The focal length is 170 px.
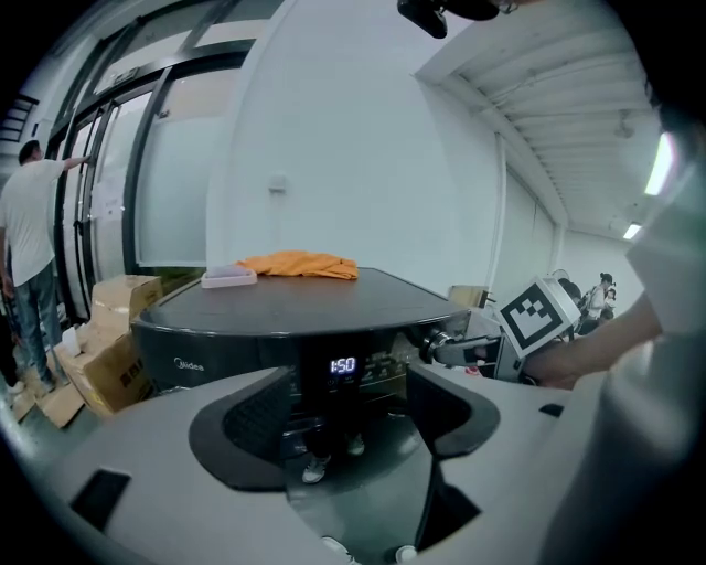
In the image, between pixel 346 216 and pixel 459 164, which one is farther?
pixel 459 164

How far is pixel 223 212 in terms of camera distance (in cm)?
71.2

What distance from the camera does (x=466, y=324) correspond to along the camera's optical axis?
302 mm

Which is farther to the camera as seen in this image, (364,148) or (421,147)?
(421,147)

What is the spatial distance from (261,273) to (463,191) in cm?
155.2

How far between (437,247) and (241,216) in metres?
1.31

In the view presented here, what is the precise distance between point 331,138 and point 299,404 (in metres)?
1.16

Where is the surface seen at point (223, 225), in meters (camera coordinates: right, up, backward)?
(-0.692, 0.307, -0.730)

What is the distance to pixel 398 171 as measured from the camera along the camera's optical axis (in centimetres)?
94.1

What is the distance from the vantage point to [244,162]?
68.0 cm

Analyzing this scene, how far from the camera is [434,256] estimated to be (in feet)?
3.89

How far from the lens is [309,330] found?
0.635ft

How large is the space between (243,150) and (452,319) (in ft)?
3.83

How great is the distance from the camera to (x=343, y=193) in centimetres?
88.7

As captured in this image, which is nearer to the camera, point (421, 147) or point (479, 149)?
point (421, 147)

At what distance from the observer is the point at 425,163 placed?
0.98 meters

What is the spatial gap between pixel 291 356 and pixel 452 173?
5.097 feet

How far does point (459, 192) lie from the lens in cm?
112.3

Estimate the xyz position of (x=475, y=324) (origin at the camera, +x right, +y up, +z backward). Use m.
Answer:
(1.139, -0.389, -1.327)

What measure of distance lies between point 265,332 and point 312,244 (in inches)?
31.31

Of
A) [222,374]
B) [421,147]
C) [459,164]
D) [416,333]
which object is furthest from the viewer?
[459,164]

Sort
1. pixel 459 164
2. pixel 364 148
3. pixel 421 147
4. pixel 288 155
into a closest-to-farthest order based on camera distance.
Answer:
pixel 288 155 → pixel 364 148 → pixel 421 147 → pixel 459 164

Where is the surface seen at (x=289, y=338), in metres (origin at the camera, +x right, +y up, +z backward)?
(-0.073, -0.063, -0.180)
